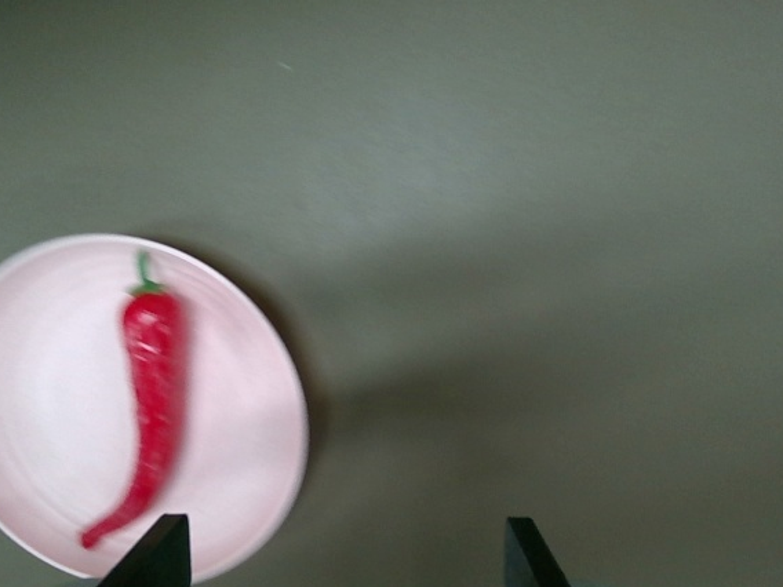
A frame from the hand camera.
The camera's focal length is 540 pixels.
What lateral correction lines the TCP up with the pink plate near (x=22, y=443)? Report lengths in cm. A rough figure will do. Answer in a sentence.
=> The side offset from the fingertips to the pink plate near (x=22, y=443) works out to 20 centimeters left.
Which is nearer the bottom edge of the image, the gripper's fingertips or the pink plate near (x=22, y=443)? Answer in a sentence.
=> The gripper's fingertips are closer to the bottom edge than the pink plate near (x=22, y=443).
